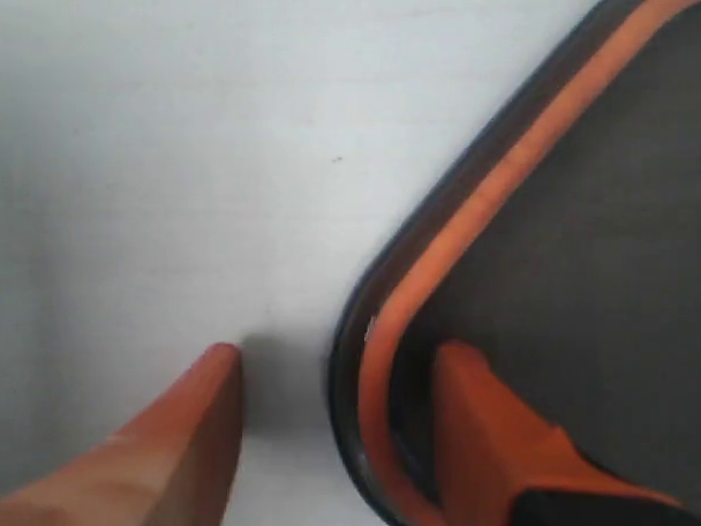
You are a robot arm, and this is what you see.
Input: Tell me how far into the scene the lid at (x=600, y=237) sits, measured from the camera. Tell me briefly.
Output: About 5.3 in.
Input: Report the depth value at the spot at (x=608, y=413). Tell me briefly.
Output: The depth is 5.5 in.
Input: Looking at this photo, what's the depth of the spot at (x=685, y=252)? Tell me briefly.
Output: 5.4 in.
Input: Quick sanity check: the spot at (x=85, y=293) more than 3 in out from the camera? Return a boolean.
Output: true
